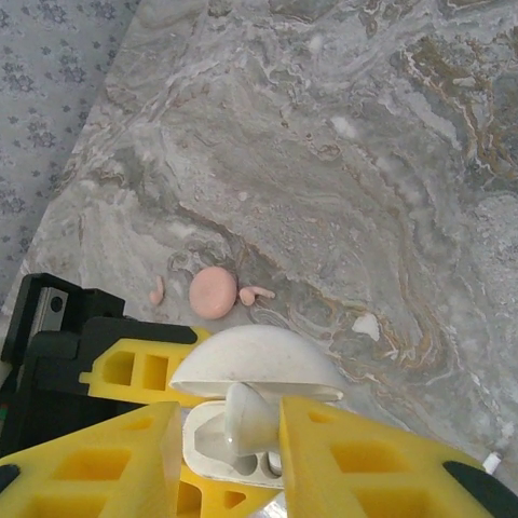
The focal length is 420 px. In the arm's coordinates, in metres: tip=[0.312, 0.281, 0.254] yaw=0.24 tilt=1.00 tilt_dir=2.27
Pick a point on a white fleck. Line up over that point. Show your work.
White fleck: pixel (345, 130)
Where the gripper would land: (243, 419)
Gap right in the picture ≈ -0.025 m (measured parallel to the ground, though from here the point appears right of the landing spot)
Gap up in the picture ≈ 0.250 m
Picture right, in the arm's axes = (cos(yaw), sin(yaw)) = (cos(0.24), sin(0.24)) = (0.971, 0.238)
Picture up, in the arm's axes = (-sin(yaw), cos(yaw)) = (-0.238, 0.971)
Move = gap right · picture right + gap up · picture up = -0.025 · (0.971, 0.238) + 0.250 · (-0.238, 0.971) = (-0.084, 0.237) m
New position = tip + move = (0.312, 0.281) + (-0.084, 0.237) = (0.228, 0.518) m
Distance to move = √((-0.084)² + 0.237²) = 0.251 m
Lined up before moving (within 0.02 m)? 0.251 ≥ 0.02, so no
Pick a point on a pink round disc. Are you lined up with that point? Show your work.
Pink round disc: pixel (214, 286)
Where the gripper would land: (243, 419)
Gap right in the picture ≈ -0.164 m
Gap up in the picture ≈ 0.130 m
Picture right, in the arm's axes = (cos(yaw), sin(yaw)) = (cos(0.24), sin(0.24)) = (0.971, 0.238)
Picture up, in the arm's axes = (-sin(yaw), cos(yaw)) = (-0.238, 0.971)
Move = gap right · picture right + gap up · picture up = -0.164 · (0.971, 0.238) + 0.130 · (-0.238, 0.971) = (-0.190, 0.087) m
New position = tip + move = (0.312, 0.281) + (-0.190, 0.087) = (0.122, 0.368) m
Distance to move = √((-0.190)² + 0.087²) = 0.209 m
Lined up (within 0.02 m)? 0.209 ≥ 0.02, so no
